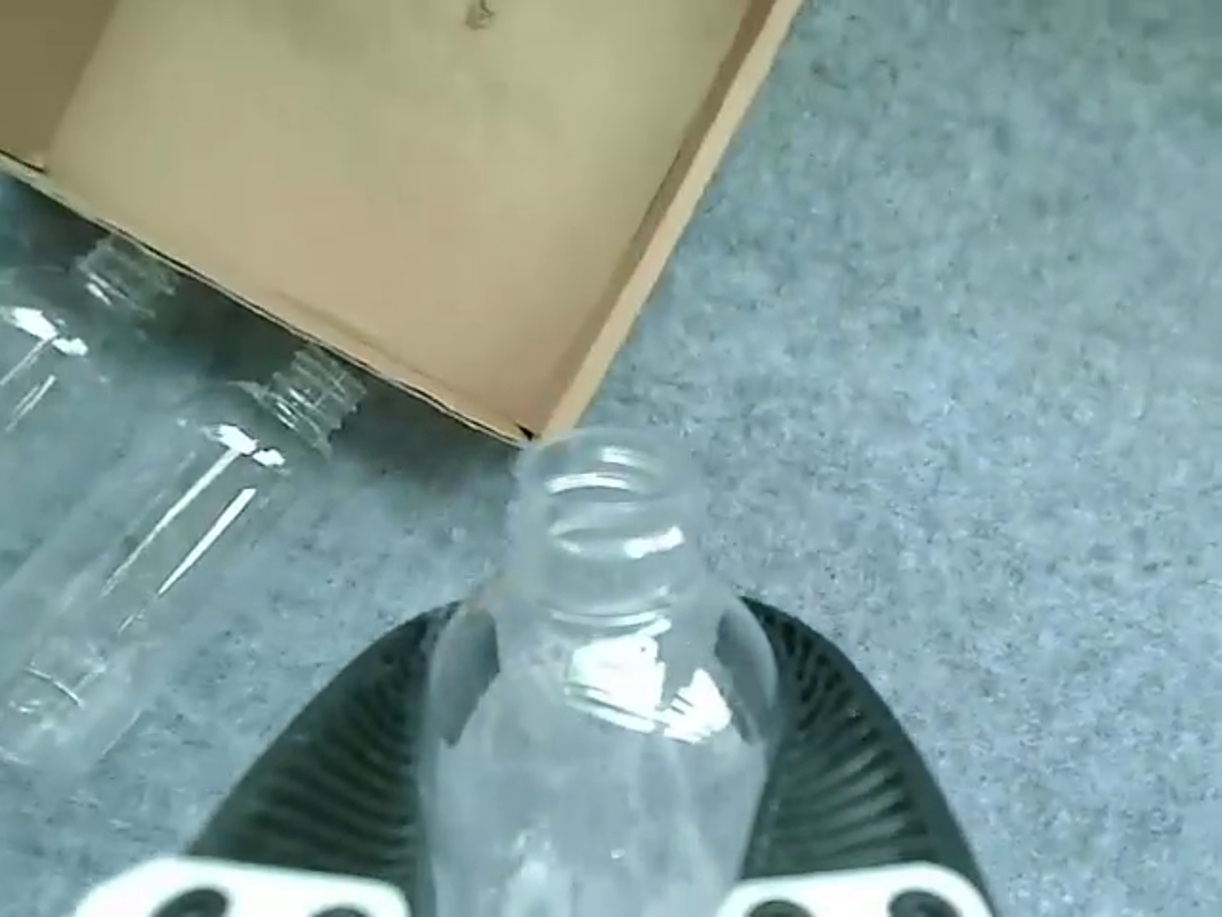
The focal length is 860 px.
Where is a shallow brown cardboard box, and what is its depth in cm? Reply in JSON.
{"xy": [451, 191], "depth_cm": 22.9}
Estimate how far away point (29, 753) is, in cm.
22.0
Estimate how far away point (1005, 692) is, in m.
0.259
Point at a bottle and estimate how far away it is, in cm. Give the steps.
Location: (117, 587)
Endpoints: (95, 489), (210, 594)
Size in pixels = √((210 - 95)² + (594 - 489)²) = 156 px
True size ≈ 3.9 cm
Distance = focal length · true size / size in pixels = 860 · 3.9 / 156 = 21.5 cm
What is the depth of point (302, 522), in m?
0.228
